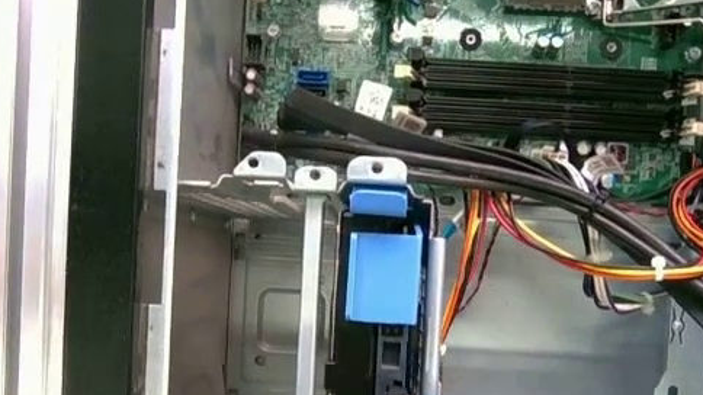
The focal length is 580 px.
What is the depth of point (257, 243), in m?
0.325
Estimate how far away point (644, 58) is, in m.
0.305
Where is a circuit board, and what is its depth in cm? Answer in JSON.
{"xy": [317, 18], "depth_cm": 30.6}
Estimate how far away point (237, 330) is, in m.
0.325
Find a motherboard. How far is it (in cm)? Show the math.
Pixel: (462, 31)
Edges: (246, 31), (702, 69)
Size in pixels = sqrt((702 - 246)^2 + (69 - 31)^2) = 458 px
True size ≈ 24.4 cm
Depth = focal length * true size / size in pixels = 580 * 24.4 / 458 = 30.9 cm
